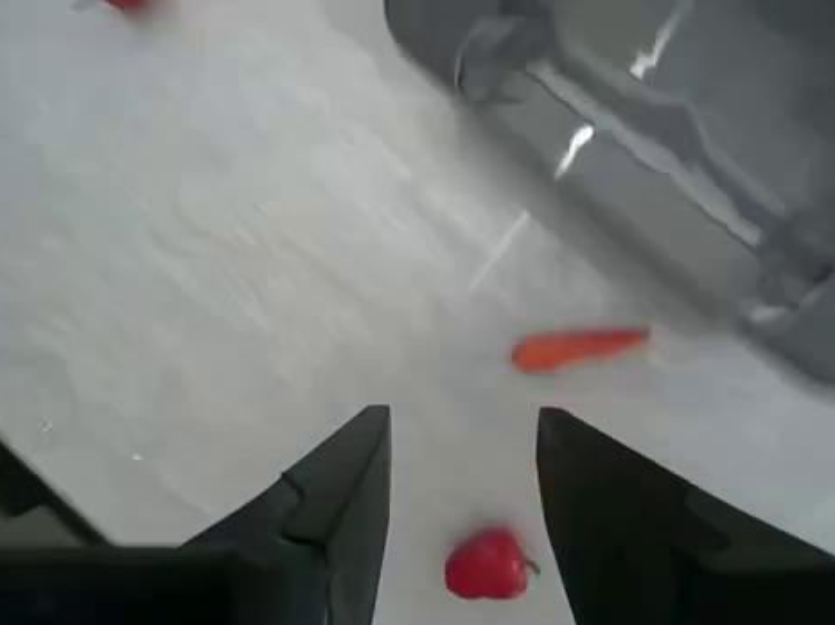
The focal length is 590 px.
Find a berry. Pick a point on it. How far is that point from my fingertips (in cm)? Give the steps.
Where the fingertips would meet: at (471, 427), depth ≈ 10.9 cm
Berry: at (487, 564), depth ≈ 25.0 cm
Ahead = object depth - fingertip depth = 25.0 - 10.9 = 14.1 cm
Right of the fingertips ≈ 2.1 cm
Down from the fingertips ≈ 8.3 cm
Straight-line distance = sqrt(ahead^2 + right^2 + down^2) = sqrt(14.1^2 + 2.1^2 + 8.3^2) = 16.5 cm
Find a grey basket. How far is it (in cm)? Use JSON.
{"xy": [735, 146], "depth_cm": 23.5}
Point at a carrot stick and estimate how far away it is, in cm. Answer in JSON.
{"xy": [580, 347], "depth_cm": 24.8}
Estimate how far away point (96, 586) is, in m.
0.04
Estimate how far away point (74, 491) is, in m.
0.31
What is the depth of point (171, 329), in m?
0.29
